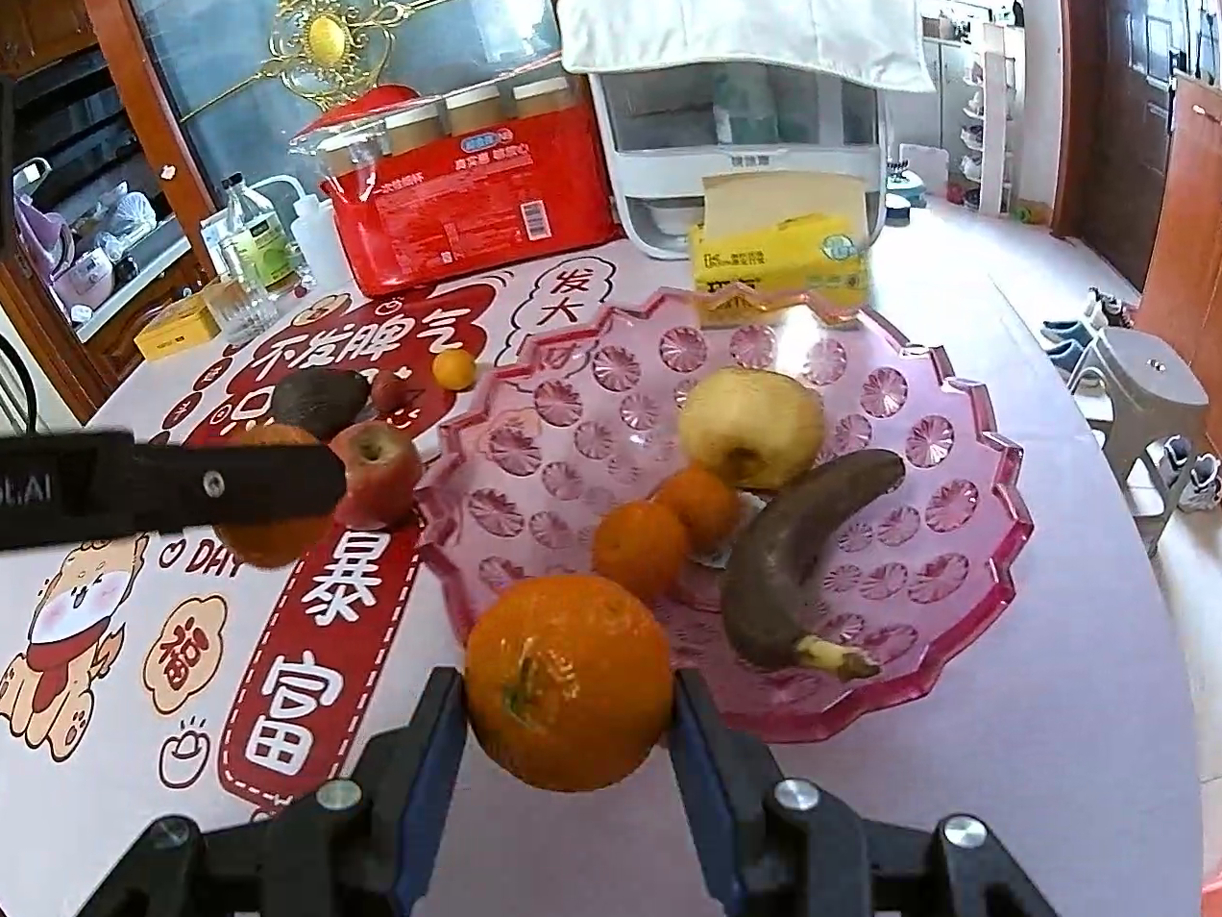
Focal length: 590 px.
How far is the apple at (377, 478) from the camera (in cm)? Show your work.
Real span ≈ 6.5 cm
Edges: (375, 419), (379, 527)
Apparent span = √((379 - 375)² + (527 - 419)²) = 108 px
Distance = focal length × real span / apparent span = 590 × 6.5 / 108 = 35.5 cm
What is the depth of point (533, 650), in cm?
10.5
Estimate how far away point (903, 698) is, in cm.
15.3
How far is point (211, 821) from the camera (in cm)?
24.5
